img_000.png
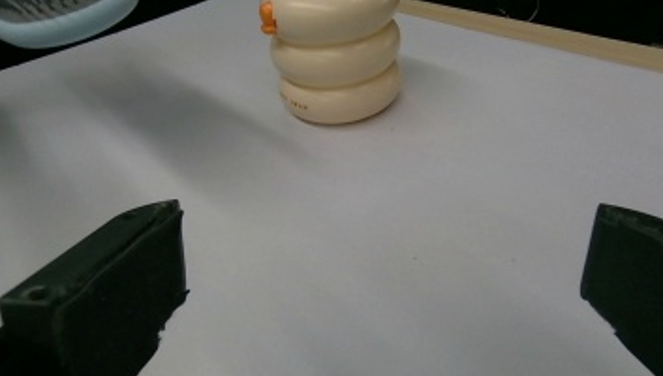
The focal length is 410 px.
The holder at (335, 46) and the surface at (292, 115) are 8.4 cm apart.
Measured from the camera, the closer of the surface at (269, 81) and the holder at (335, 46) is the holder at (335, 46).
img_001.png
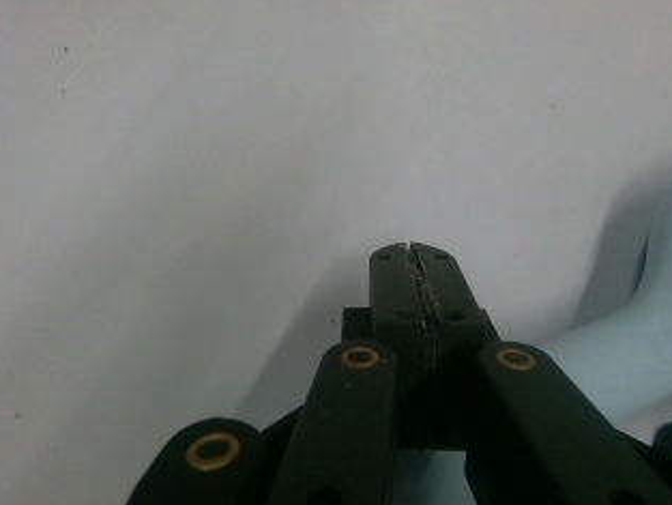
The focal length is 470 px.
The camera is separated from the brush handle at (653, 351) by 10.9 cm.
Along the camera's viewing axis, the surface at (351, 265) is 12.2 cm out.
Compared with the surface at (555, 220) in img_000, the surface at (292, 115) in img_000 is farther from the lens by 12.1 cm.
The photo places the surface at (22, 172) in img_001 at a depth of 13.3 cm.
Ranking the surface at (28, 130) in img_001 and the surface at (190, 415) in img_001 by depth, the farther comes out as the surface at (28, 130) in img_001.
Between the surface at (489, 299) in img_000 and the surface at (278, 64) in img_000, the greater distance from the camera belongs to the surface at (278, 64) in img_000.
